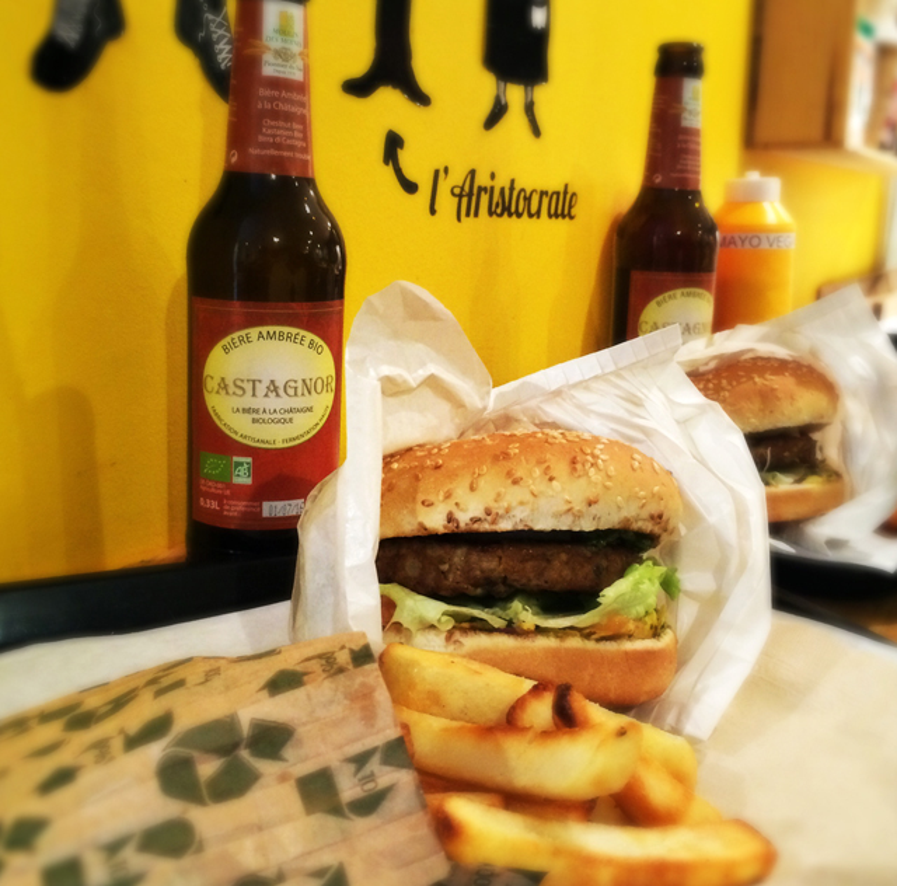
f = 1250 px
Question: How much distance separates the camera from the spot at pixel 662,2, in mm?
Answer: 716 millimeters.

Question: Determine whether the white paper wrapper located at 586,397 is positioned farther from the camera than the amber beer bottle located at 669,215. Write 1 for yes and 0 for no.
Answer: 0

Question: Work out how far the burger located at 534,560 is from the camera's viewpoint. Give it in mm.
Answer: 458 millimeters.

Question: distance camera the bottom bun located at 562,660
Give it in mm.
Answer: 453 millimeters.

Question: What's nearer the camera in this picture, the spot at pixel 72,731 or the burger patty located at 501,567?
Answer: The spot at pixel 72,731.

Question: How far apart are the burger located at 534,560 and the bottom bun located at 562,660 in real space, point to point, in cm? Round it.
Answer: 4 centimeters.

